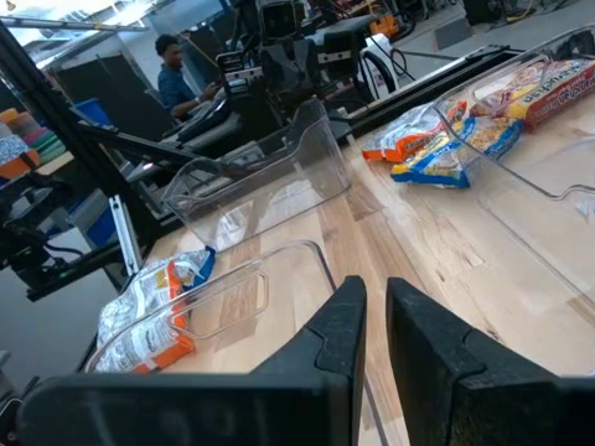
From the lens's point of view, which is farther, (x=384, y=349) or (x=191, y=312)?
(x=191, y=312)

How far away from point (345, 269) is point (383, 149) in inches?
8.35

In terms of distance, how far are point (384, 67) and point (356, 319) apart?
155.1cm

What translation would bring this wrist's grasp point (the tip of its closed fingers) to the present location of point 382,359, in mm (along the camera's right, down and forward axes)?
(39, 79, 173)

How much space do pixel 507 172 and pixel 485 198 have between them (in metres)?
0.044

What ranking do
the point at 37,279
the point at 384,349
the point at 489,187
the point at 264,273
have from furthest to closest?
the point at 37,279
the point at 264,273
the point at 489,187
the point at 384,349

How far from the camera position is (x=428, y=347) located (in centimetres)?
6.7

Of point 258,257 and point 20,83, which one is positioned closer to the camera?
point 258,257

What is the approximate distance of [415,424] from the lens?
0.077 meters

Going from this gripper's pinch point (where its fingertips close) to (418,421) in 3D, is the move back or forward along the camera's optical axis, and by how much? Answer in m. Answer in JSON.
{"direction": "back", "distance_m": 0.031}

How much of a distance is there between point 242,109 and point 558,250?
101.8cm

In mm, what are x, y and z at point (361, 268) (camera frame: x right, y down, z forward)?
(67, 47, 409)

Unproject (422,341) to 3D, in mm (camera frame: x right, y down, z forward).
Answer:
(23, 22, 70)

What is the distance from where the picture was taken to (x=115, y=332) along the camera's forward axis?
486 millimetres

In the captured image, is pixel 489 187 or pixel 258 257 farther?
pixel 258 257

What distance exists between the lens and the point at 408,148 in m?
0.520

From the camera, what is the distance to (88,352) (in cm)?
56.7

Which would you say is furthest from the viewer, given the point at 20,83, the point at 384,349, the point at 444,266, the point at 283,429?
the point at 20,83

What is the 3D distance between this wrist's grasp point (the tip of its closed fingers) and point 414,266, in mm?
271

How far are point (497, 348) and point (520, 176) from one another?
38.7cm

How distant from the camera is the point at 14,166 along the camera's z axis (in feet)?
9.581

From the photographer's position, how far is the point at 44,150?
332.5cm

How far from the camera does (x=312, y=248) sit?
497 millimetres

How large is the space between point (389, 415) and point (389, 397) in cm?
1.4

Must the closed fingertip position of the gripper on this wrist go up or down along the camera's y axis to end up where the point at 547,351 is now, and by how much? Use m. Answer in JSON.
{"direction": "down", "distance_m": 0.058}

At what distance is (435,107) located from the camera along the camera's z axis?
602 mm

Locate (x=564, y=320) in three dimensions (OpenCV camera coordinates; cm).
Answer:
(17.0, 6.2, 23.5)
